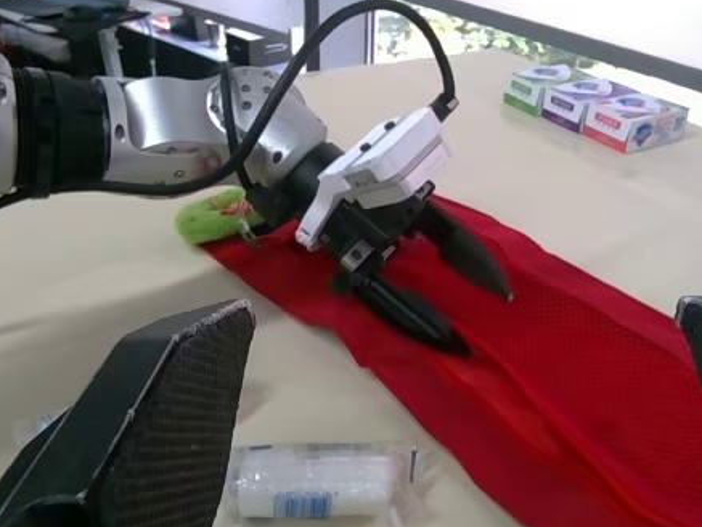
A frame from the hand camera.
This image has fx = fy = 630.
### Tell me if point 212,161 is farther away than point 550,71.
no

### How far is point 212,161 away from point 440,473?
20.9 centimeters

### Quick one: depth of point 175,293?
40.9 centimeters

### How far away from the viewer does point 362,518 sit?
26.6 centimeters

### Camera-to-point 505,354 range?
34.4 centimeters

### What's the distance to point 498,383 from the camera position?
33.1 centimeters

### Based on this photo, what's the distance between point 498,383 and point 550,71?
50.4 centimeters

